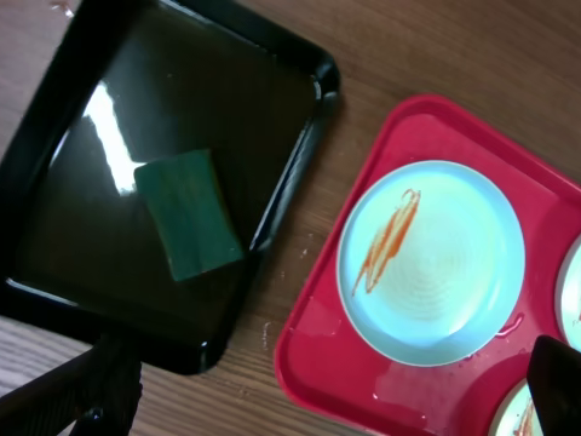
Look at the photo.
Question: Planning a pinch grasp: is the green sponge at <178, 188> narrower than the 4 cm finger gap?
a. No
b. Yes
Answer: a.

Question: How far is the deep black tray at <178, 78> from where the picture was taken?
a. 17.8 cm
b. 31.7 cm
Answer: b.

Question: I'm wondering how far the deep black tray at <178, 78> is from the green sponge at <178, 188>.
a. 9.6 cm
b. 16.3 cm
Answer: a.

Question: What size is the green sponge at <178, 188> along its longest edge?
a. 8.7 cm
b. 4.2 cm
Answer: a.

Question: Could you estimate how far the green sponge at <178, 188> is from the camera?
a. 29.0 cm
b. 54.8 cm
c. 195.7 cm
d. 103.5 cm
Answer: a.

